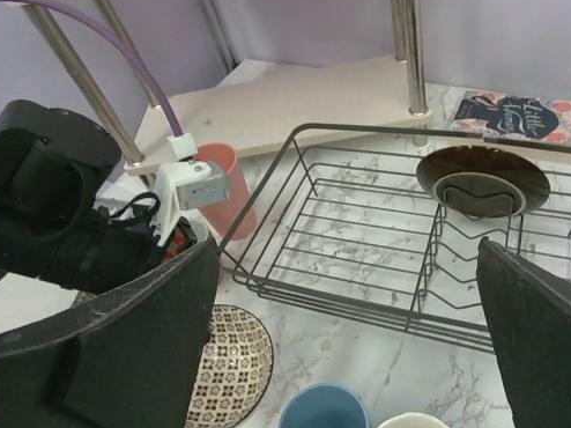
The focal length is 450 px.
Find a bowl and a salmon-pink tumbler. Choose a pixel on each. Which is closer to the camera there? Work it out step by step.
Bowl: at (482, 182), depth ≈ 51.6 cm
Salmon-pink tumbler: at (222, 214), depth ≈ 61.2 cm
Depths: 51.6 < 61.2
Answer: bowl
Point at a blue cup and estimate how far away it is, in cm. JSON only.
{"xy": [325, 426], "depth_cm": 43.5}
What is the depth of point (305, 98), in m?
0.774
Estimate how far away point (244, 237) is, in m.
0.665
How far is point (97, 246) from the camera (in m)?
0.329
